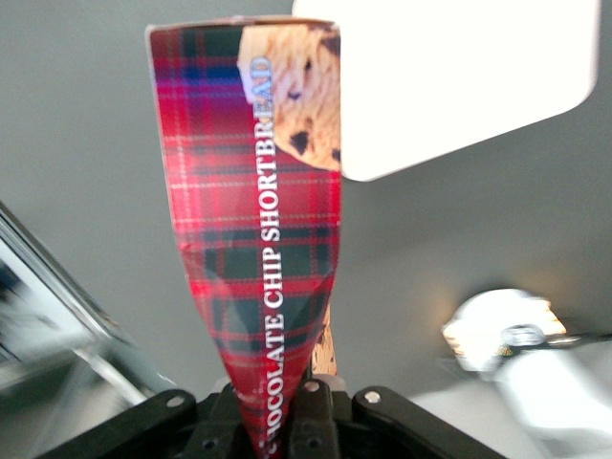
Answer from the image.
Give the pixel coordinates of the red cookie box. It may not be in the frame, in which case answer "n/a".
[258, 240]

